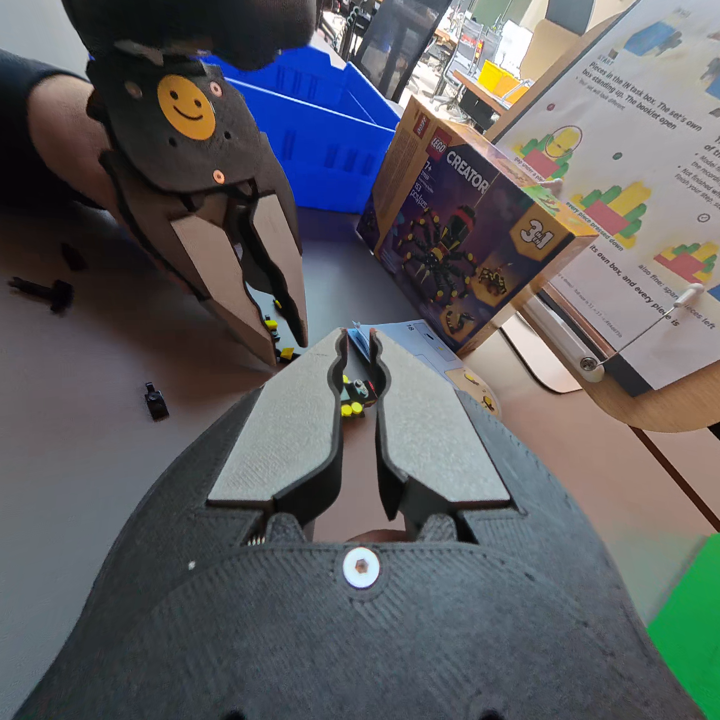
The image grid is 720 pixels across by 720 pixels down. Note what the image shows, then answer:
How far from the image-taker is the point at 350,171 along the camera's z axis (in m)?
0.341

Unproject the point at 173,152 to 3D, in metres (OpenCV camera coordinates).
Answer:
(-0.089, -0.099, 0.144)

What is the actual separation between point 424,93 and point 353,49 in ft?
5.686

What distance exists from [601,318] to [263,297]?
0.961ft

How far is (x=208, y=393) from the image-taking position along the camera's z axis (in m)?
0.194

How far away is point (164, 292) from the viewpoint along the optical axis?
0.225 m

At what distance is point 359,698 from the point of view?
0.123 feet

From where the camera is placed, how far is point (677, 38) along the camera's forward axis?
0.252 m

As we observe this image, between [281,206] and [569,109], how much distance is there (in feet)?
1.006

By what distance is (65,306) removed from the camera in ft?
0.632

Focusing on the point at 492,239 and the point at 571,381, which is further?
the point at 571,381

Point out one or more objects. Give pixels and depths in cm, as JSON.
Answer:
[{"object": "blue bin", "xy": [323, 132], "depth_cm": 29.3}]

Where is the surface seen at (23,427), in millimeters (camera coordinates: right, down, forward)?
(-168, 34, 151)

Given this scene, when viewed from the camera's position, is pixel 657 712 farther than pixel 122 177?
No

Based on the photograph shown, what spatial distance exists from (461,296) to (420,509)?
0.799ft

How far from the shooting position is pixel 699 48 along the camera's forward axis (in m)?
0.244

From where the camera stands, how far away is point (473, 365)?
12.22 inches

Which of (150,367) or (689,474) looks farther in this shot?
(689,474)
